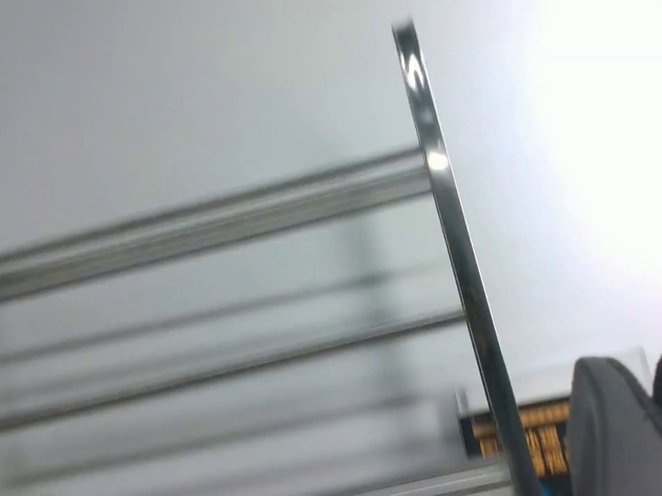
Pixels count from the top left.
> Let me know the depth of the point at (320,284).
24.9 inches
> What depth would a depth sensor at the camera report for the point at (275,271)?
25.3 inches
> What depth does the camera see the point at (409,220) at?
24.9 inches
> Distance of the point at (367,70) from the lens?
26.8 inches
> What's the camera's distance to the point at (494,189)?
25.0 inches
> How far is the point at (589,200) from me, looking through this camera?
24.4 inches
